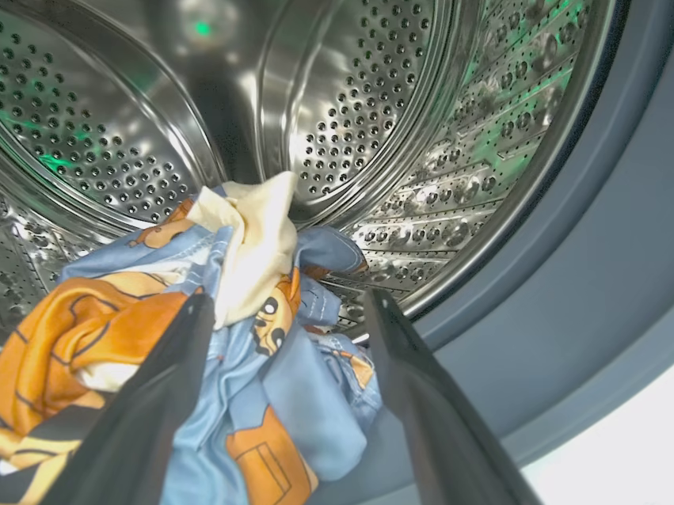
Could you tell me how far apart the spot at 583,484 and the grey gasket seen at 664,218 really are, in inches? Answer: About 4.9 inches
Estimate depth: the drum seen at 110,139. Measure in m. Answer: About 0.378 metres
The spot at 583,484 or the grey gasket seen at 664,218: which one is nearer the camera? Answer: The grey gasket seen at 664,218
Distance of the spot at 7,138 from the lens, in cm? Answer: About 35.0 centimetres
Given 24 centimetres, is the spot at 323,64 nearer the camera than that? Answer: No
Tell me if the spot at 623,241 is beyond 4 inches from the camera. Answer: Yes
